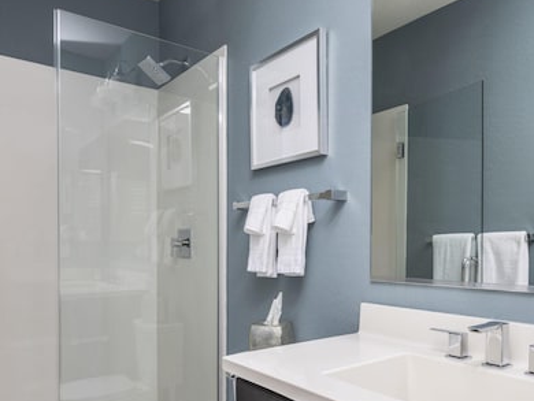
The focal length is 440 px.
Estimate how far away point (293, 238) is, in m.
1.54
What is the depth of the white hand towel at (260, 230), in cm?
166.0
